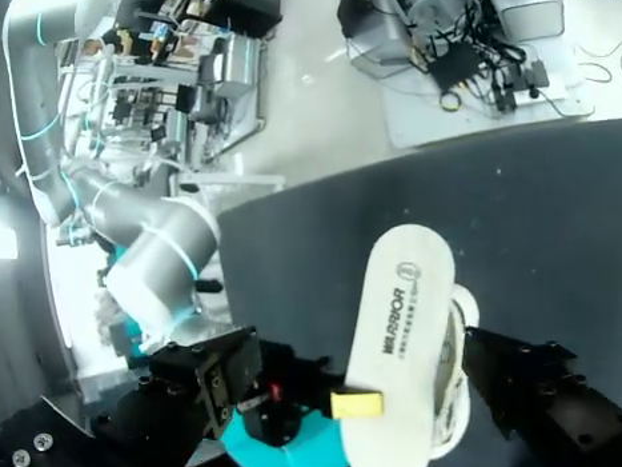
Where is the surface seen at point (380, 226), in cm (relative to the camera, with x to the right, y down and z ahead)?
(9.1, -1.0, 36.2)

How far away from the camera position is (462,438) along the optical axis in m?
0.283

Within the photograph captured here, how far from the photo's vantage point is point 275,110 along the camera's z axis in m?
1.720

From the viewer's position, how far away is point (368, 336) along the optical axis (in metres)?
0.200

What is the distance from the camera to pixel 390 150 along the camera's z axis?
111.3 centimetres

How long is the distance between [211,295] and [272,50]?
1695 millimetres

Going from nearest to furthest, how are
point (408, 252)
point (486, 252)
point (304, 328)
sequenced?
point (408, 252), point (486, 252), point (304, 328)

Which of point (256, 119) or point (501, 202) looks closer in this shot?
point (501, 202)

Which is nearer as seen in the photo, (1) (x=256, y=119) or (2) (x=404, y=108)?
(2) (x=404, y=108)

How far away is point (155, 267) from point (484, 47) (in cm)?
110.8

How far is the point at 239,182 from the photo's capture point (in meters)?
1.507

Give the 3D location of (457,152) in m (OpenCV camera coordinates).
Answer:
(0.161, -0.092, 0.276)

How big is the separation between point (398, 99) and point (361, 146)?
0.298 metres

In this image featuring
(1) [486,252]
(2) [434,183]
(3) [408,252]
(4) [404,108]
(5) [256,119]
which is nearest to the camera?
(3) [408,252]

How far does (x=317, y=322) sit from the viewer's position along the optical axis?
0.476 meters

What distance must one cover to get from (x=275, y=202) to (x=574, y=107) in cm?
91.9

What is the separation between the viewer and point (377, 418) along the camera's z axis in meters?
0.190

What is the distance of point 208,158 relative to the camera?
237.4cm

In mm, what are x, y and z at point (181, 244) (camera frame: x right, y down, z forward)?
(-163, 13, 327)

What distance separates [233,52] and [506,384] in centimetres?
215.1

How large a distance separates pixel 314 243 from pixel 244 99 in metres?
1.780

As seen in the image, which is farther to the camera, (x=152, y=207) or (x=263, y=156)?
(x=263, y=156)

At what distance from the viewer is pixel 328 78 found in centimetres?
136.7
